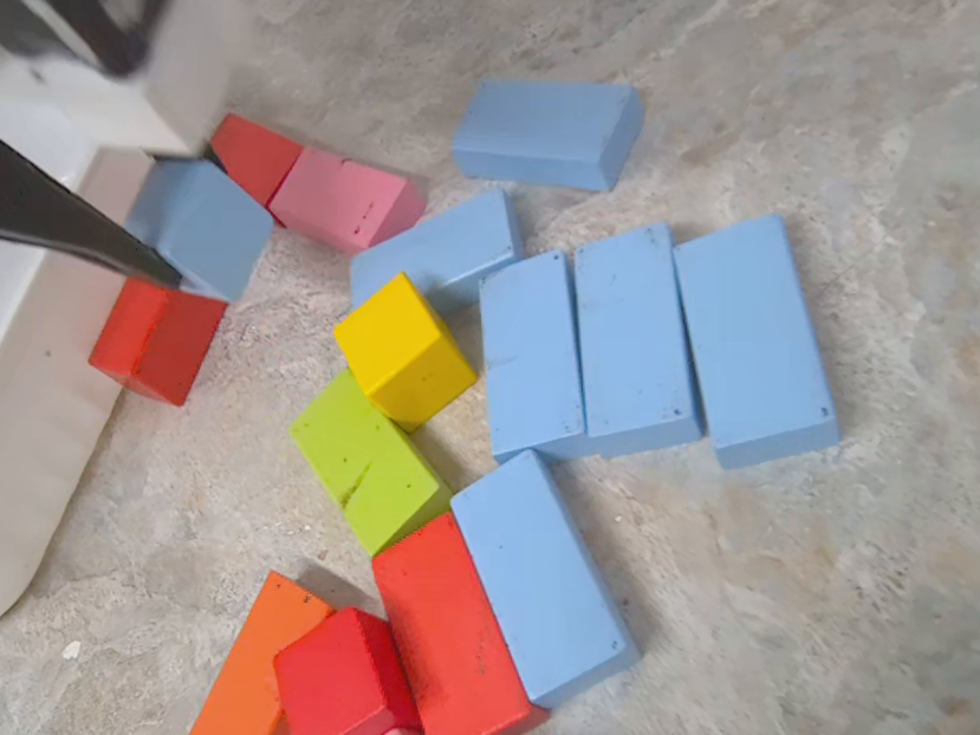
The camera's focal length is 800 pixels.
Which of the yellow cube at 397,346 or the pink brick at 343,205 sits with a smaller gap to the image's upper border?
the pink brick

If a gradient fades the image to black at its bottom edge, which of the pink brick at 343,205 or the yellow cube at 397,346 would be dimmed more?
the yellow cube

